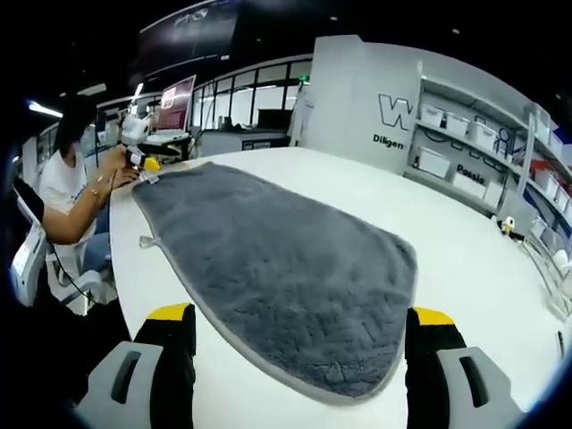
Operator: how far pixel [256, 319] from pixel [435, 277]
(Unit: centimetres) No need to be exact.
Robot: 29 centimetres
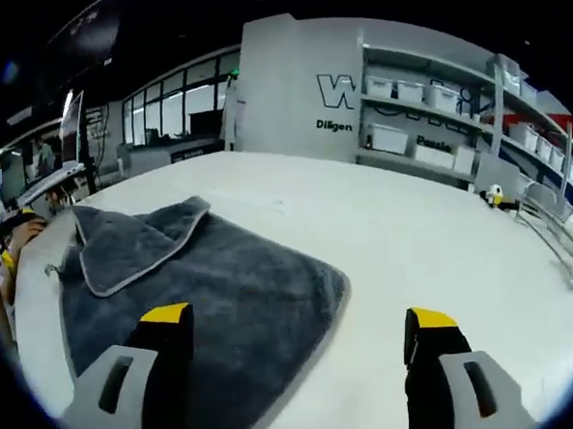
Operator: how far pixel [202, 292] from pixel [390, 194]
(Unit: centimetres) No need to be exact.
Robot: 53 centimetres
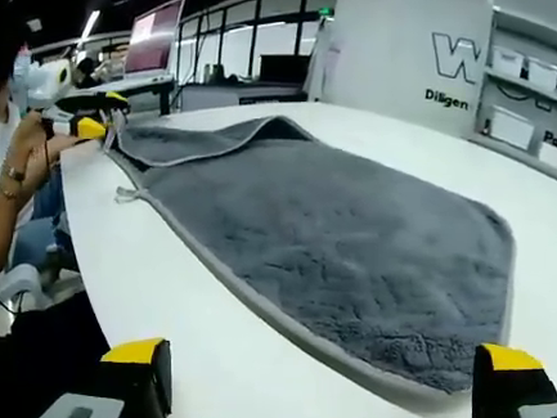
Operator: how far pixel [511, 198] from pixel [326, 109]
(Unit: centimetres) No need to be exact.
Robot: 82 centimetres
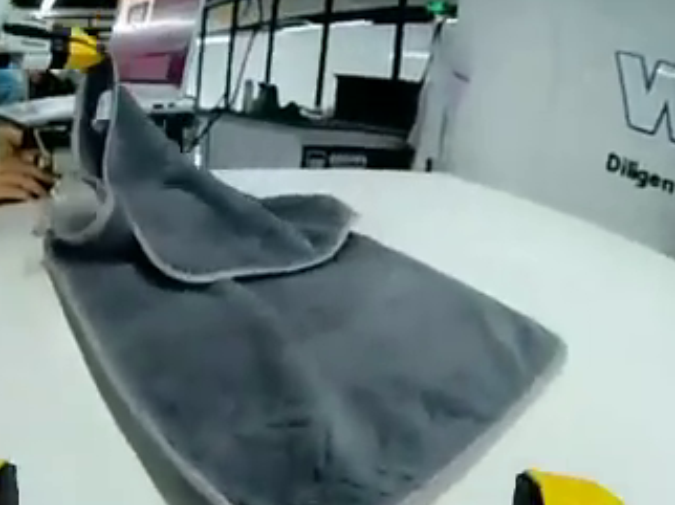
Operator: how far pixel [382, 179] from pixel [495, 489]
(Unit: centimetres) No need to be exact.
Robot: 83 centimetres
